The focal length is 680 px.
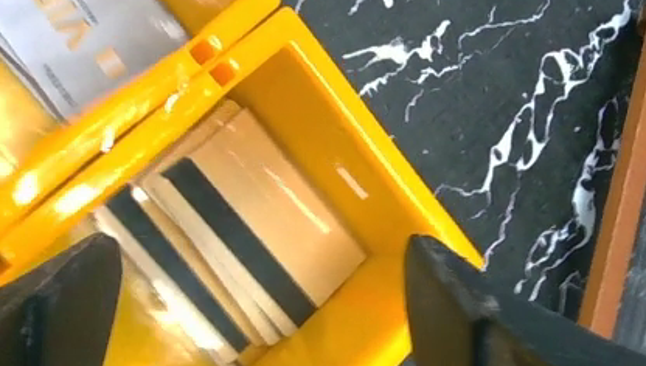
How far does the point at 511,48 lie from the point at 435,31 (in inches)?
1.88

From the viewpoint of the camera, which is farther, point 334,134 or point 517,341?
point 334,134

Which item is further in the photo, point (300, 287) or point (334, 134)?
point (300, 287)

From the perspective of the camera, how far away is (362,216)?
0.278 meters

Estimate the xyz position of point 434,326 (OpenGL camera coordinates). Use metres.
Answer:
(0.019, -0.025, -0.118)

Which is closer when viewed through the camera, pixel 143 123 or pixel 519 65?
pixel 143 123

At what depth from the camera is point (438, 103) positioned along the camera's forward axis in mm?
340

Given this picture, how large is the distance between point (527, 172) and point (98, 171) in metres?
0.239

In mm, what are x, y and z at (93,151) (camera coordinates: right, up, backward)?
(-68, 9, -196)

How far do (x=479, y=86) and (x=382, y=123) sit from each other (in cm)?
6.1

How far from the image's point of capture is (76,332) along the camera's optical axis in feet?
0.380

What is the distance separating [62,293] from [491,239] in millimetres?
272

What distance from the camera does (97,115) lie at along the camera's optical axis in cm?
19.9

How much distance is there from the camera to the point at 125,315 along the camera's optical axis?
269 millimetres

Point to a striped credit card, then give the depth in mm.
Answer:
(233, 238), 279 mm

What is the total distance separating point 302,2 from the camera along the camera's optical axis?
312 millimetres

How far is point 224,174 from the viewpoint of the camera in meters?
0.278

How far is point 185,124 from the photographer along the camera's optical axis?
0.205m
